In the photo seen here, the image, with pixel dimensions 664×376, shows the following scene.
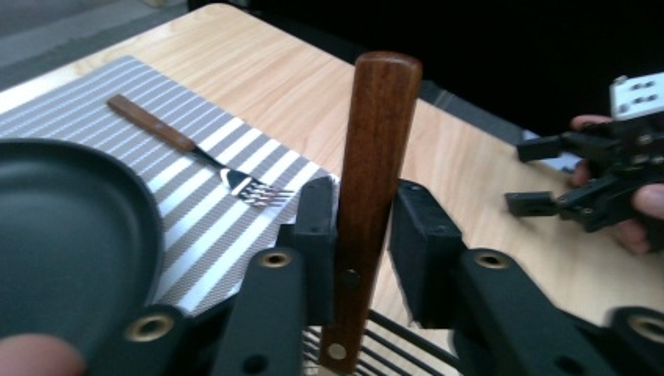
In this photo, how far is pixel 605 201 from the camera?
0.885 ft

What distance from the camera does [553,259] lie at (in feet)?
0.999

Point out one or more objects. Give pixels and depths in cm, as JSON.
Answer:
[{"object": "ribbed grey-and-white mat", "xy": [202, 227], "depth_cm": 26.1}, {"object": "matt black pan", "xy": [61, 242], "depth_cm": 23.1}, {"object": "shiny metal fork", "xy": [249, 187], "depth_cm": 29.0}]

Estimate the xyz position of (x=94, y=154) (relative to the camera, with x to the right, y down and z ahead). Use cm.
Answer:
(-17.8, -2.6, 25.3)

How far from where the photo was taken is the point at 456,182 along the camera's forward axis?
0.342 meters

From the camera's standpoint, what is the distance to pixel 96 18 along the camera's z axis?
5.072ft

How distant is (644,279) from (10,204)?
52.1 cm

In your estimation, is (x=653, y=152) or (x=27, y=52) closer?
(x=653, y=152)

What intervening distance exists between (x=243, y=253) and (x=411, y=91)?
20.7cm

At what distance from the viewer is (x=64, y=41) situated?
4.612 feet

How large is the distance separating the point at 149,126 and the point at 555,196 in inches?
15.99

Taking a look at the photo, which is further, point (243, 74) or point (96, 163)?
point (243, 74)

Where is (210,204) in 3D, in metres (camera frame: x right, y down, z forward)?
(-0.098, 0.013, 0.275)

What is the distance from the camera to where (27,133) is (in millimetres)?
287

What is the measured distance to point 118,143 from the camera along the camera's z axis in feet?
0.974

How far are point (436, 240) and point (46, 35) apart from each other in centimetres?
192.2

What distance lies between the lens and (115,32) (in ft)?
4.927

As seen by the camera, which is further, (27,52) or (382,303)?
(27,52)
